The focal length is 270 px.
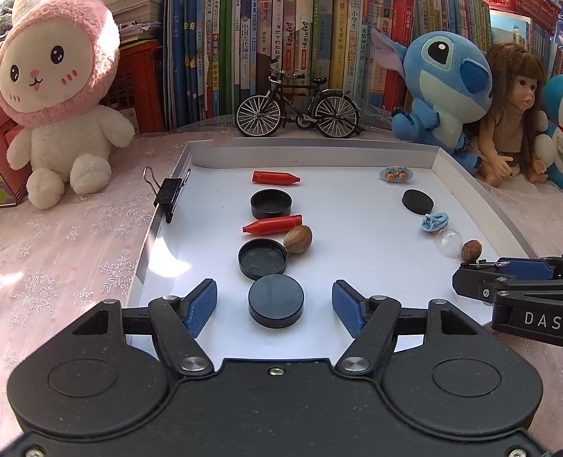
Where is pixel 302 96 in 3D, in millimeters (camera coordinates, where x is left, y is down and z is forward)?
(-31, -195, 372)

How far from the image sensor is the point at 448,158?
0.277 meters

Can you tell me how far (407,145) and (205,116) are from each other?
278mm

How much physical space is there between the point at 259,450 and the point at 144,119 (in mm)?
401

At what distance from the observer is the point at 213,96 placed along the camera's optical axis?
355mm

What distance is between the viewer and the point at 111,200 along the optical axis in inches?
9.26

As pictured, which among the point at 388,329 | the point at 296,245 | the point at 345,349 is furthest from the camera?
the point at 296,245

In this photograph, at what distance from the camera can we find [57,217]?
0.212 metres

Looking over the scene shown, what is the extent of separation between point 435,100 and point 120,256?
38.3cm

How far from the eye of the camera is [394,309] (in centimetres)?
9.0

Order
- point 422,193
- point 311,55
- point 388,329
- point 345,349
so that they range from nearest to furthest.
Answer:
1. point 388,329
2. point 345,349
3. point 422,193
4. point 311,55

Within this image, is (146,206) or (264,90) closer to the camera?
(146,206)

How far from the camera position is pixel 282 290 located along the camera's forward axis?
162 mm

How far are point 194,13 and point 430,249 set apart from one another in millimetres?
383

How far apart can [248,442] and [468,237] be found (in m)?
0.261

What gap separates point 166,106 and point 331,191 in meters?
0.268

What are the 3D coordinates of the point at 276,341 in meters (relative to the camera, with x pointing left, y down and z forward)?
(0.003, 0.065, 0.149)

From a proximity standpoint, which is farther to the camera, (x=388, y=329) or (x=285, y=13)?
(x=285, y=13)

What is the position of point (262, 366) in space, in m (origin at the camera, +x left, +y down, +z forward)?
(0.005, 0.034, 0.061)

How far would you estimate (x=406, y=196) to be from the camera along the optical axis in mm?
250

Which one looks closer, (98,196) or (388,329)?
(388,329)

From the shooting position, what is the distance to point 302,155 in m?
0.284

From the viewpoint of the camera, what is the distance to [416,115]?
305mm
